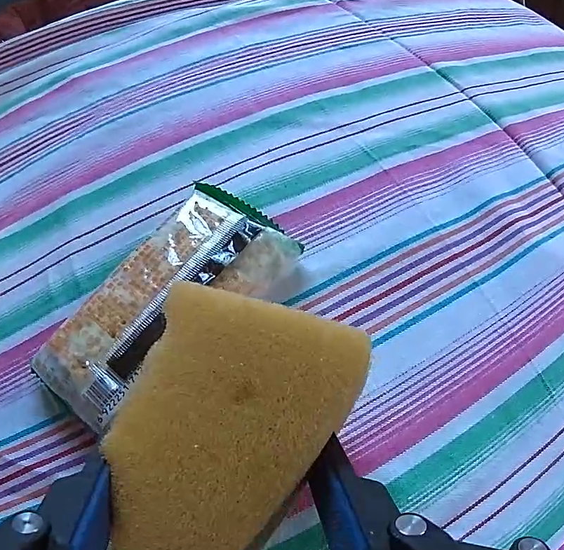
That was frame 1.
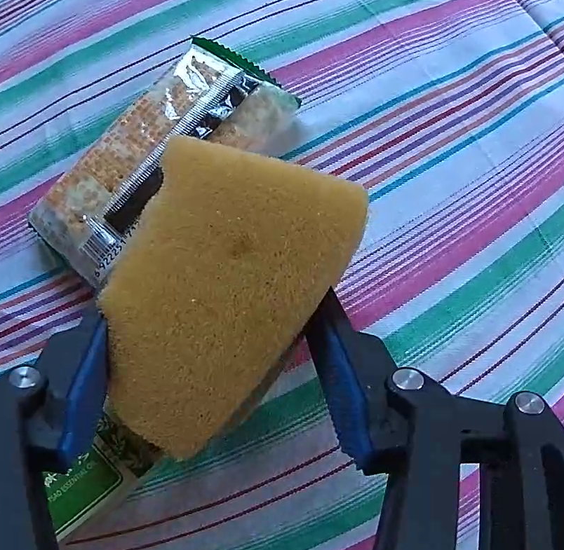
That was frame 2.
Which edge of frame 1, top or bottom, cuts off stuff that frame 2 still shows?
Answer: Bottom
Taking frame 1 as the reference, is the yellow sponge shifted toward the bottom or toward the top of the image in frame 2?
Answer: Toward the top
